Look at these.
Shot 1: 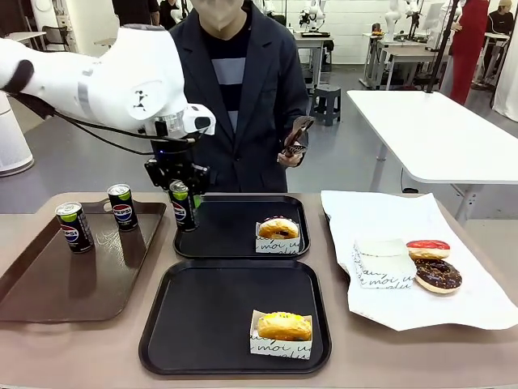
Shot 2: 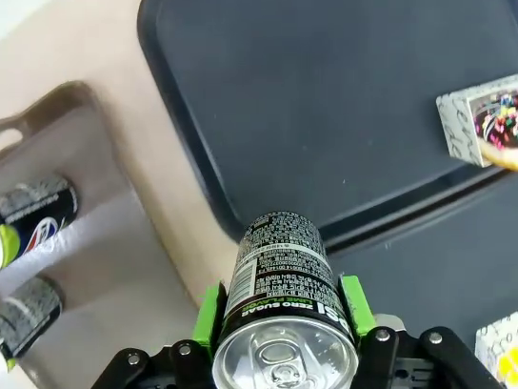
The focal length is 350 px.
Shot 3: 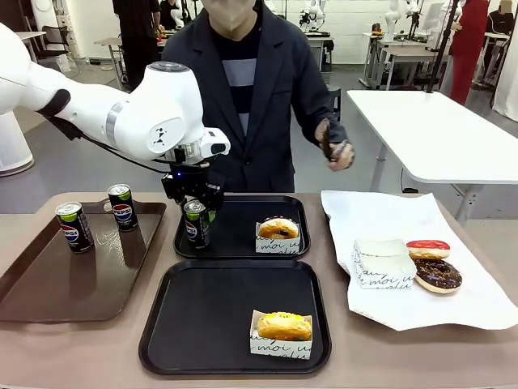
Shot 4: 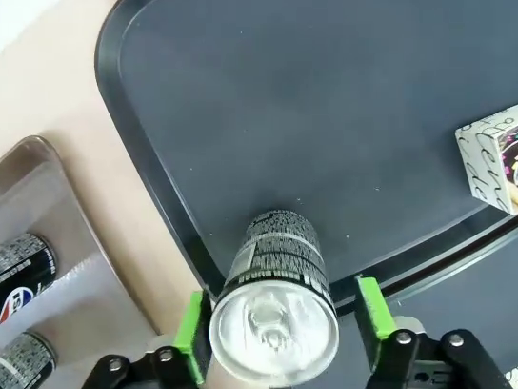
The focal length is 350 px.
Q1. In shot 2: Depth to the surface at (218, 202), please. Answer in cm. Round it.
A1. 29

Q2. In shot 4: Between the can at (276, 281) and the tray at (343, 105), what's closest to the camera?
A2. can

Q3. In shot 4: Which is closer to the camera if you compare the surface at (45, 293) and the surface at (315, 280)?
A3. surface at (315, 280)

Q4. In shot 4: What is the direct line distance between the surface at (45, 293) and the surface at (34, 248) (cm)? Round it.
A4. 6

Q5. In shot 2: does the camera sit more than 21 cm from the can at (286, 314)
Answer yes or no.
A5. no

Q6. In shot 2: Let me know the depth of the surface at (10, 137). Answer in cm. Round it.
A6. 28

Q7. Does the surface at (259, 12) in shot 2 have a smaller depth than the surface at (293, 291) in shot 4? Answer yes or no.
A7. no

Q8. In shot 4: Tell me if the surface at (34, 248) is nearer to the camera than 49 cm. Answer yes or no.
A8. yes

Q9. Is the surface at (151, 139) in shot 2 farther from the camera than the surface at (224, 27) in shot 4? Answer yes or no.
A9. yes

